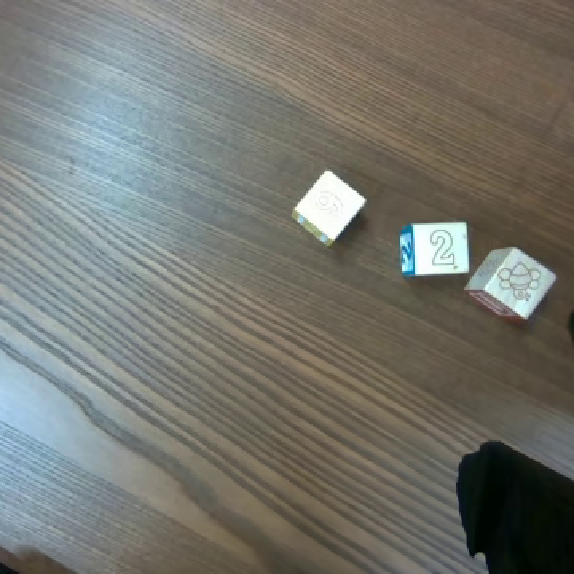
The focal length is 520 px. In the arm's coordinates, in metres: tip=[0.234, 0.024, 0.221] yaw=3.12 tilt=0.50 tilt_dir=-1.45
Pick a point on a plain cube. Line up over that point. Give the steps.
Plain cube: at (434, 241)
Where the gripper would land: (251, 357)
Error right in the image ≈ 0.104 m
Error up in the image ≈ 0.069 m
Image right, in the arm's axes = (cos(yaw), sin(yaw)) = (cos(3.12), sin(3.12)) = (-1.000, 0.022)
Image up, in the arm's axes = (-sin(yaw), cos(yaw)) = (-0.022, -1.000)
Move = error right × image right + error up × image up = 0.104 × (-1.000, 0.022) + 0.069 × (-0.022, -1.000) = (-0.106, -0.067) m
Target = tip + move = (0.234, 0.024) + (-0.106, -0.067) = (0.128, -0.043) m
Distance to move = √((-0.106)² + (-0.067)²) = 0.125 m
Lined up before moving (within 0.02 m)? 0.125 ≥ 0.02, so no
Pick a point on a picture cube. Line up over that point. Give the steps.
Picture cube: at (512, 281)
Where the gripper would land: (251, 357)
Error right in the image ≈ 0.146 m
Error up in the image ≈ 0.047 m
Image right, in the arm's axes = (cos(yaw), sin(yaw)) = (cos(3.12), sin(3.12)) = (-1.000, 0.022)
Image up, in the arm's axes = (-sin(yaw), cos(yaw)) = (-0.022, -1.000)
Move = error right × image right + error up × image up = 0.146 × (-1.000, 0.022) + 0.047 × (-0.022, -1.000) = (-0.147, -0.044) m
Target = tip + move = (0.234, 0.024) + (-0.147, -0.044) = (0.087, -0.020) m
Distance to move = √((-0.147)² + (-0.044)²) = 0.153 m
Lined up before moving (within 0.02 m)? 0.153 ≥ 0.02, so no
